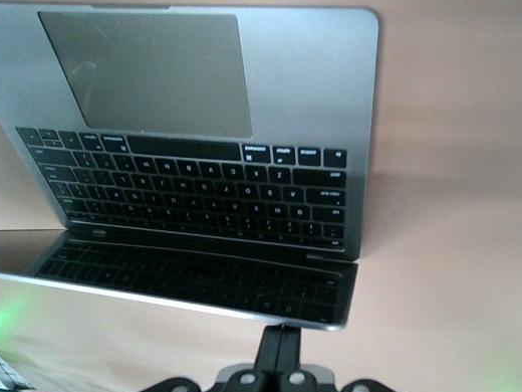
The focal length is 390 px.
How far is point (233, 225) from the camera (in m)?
0.346
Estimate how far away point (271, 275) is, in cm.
31.5
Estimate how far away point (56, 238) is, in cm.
37.1
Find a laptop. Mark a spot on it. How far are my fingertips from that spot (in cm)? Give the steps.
Where the fingertips would meet: at (284, 349), depth ≈ 16.4 cm
Laptop: at (192, 140), depth ≈ 29.3 cm
Forward = object depth − fingertip depth = 29.3 − 16.4 = 12.9 cm
Right of the fingertips ≈ -7.8 cm
Down from the fingertips ≈ -11.1 cm
Straight-line distance = √(forward² + right² + down²) = √(12.9² + (-7.8)² + (-11.1)²) = 18.7 cm
